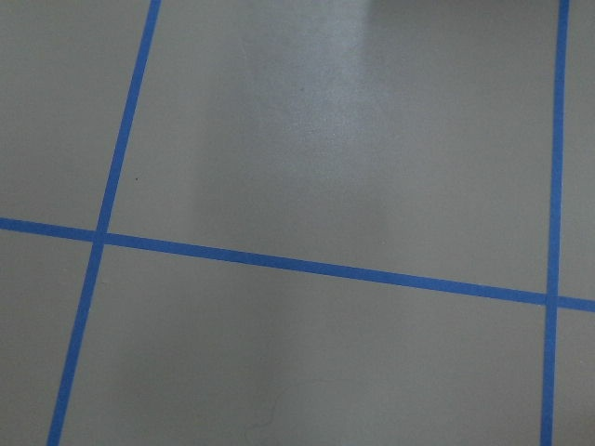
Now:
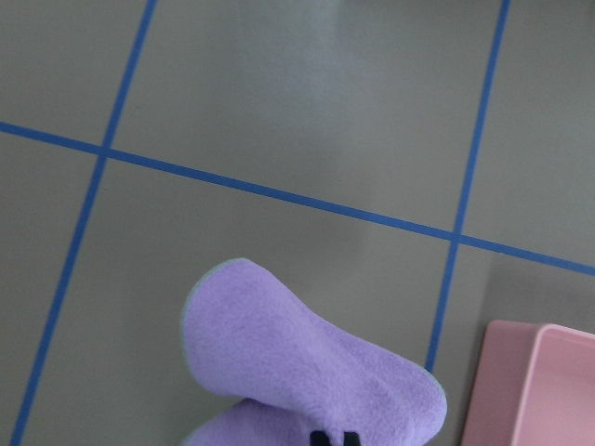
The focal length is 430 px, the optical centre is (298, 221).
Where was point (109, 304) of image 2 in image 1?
[115, 431]
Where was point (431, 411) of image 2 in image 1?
out of view
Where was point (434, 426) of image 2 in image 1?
out of view
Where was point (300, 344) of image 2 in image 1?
out of view
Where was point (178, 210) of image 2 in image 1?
[193, 301]
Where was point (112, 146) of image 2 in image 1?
[110, 229]
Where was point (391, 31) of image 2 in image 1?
[432, 53]
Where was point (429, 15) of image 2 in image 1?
[474, 29]
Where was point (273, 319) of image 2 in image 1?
out of view
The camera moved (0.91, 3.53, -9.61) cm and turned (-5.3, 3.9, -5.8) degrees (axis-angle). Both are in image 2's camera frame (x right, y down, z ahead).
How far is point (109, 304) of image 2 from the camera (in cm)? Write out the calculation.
In image 1: (115, 431)
Lens distortion: small
With the camera's turn undone = (115, 431) rotated by (5.3, -3.9, 5.8) degrees = (69, 369)
Disparity in y = 369 - 304 = 65 px
Pixels from centre = 369 - 221 = 148 px
Depth = (focal length * move down - pixels from centre * move ahead) / disparity = (430 * 3.53 - 148 * (-9.61)) / 65 = (1517.9 - (-1422.28)) / 65 = 2940.18 / 65 = 45.2 cm
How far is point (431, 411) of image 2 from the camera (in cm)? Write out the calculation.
In image 1: out of view, so can't triangulate
Depth by eye ≈ 22.7 cm
